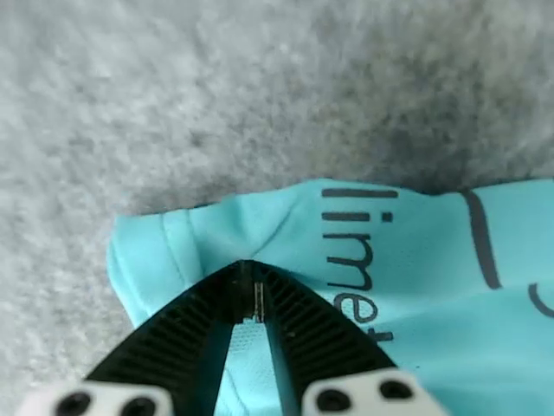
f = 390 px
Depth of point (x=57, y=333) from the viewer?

approximately 12.6 cm

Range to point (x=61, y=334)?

approximately 12.7 cm

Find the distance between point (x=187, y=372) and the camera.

approximately 8.3 cm

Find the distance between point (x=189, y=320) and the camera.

approximately 9.8 cm

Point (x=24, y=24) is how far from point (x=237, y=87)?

approximately 4.4 cm

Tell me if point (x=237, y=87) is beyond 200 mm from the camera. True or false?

false

